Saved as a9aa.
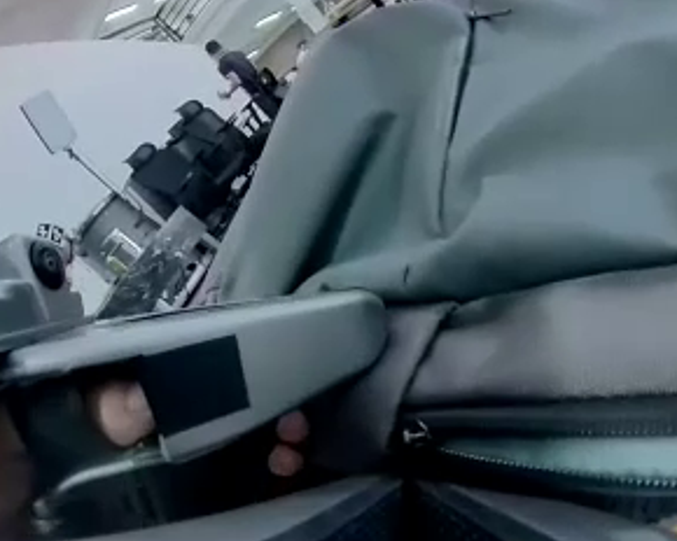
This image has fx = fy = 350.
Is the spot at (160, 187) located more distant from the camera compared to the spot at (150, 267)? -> Yes.
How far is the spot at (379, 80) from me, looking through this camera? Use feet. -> 0.7 feet.
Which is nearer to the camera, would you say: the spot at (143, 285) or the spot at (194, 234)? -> The spot at (143, 285).
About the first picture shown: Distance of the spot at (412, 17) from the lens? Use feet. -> 0.7 feet.
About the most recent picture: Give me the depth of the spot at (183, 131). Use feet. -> 11.1 feet.
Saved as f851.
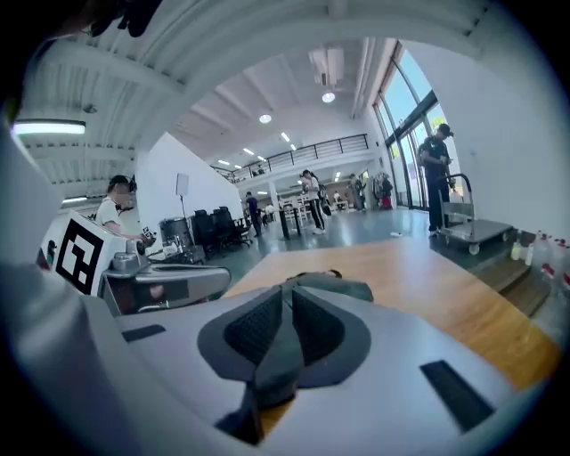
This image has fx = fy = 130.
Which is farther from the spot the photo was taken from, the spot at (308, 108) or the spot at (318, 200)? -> The spot at (308, 108).
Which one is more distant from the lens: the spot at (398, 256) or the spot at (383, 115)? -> The spot at (383, 115).
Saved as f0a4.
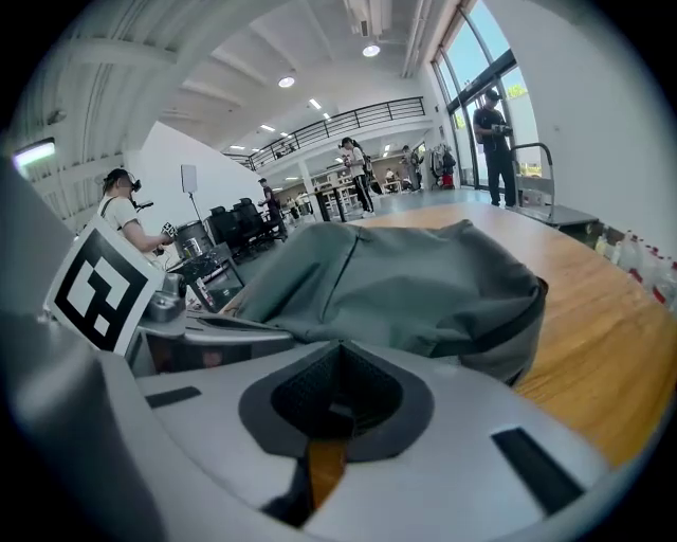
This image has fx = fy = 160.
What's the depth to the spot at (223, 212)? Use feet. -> 8.9 feet.
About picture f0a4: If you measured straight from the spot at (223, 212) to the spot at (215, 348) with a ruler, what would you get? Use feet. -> 12.0 feet.
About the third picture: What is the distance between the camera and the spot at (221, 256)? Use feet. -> 4.2 feet.
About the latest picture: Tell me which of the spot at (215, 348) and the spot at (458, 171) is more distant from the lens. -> The spot at (458, 171).
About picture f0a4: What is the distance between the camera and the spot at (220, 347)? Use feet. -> 0.3 feet.
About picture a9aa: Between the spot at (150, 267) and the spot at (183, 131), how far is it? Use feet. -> 8.5 feet.
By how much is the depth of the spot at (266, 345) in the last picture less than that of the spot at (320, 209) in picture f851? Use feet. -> 9.5 feet.
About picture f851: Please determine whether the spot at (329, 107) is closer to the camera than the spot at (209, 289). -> No.
